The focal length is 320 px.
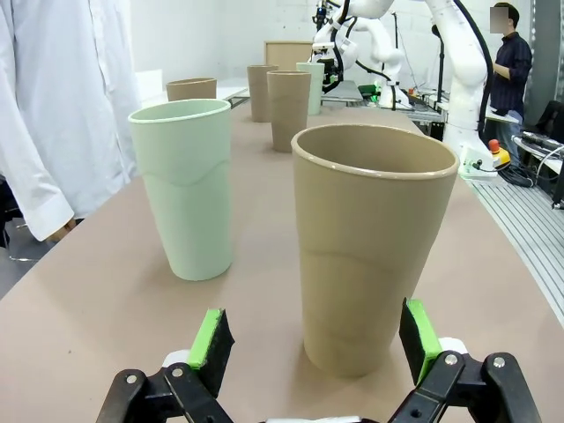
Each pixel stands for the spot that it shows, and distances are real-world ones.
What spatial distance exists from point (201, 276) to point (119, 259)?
11.1 centimetres

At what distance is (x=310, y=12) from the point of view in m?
3.200

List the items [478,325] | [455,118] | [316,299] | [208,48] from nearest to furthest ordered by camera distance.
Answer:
1. [316,299]
2. [478,325]
3. [455,118]
4. [208,48]

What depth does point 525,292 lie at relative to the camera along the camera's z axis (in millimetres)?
271

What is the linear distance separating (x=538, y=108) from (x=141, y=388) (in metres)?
3.913

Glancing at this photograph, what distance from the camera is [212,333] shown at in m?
0.112

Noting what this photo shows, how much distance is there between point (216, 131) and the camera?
0.784 feet

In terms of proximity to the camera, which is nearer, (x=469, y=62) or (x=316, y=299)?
(x=316, y=299)

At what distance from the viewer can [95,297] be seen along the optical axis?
27.6cm

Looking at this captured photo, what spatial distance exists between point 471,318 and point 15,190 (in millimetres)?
694

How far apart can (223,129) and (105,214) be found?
0.283 m

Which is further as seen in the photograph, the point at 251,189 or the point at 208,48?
the point at 208,48

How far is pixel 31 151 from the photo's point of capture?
17.01 inches

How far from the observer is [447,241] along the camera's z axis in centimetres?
36.0

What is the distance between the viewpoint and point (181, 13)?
216.0cm

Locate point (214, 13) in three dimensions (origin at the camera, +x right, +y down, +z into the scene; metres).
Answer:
(-0.735, -2.205, 2.927)

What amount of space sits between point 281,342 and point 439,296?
16.0cm

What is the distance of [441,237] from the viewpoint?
1.205 ft

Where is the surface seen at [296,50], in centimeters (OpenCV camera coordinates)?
(10.6, -125.6, 219.0)

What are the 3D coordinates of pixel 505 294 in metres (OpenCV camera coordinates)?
(0.234, 0.081, 0.271)

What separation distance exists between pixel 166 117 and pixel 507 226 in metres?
0.770

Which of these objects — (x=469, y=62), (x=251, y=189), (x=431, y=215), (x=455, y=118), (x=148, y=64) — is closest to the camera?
(x=431, y=215)

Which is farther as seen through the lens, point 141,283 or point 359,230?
point 141,283
